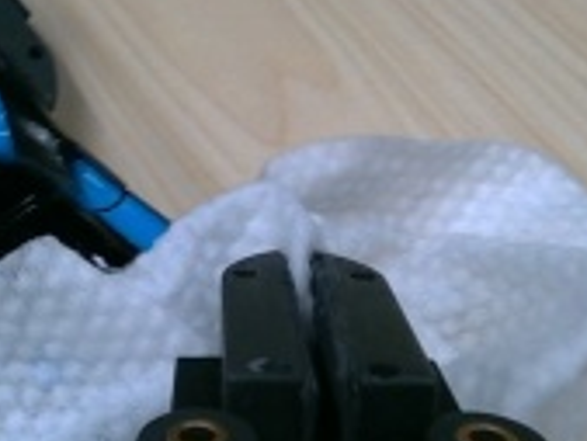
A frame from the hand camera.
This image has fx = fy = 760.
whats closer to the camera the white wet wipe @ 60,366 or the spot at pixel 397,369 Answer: spot at pixel 397,369
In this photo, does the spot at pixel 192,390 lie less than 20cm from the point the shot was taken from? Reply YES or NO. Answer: YES.
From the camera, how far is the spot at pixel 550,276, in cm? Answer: 10
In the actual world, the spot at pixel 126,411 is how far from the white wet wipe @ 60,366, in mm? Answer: 12
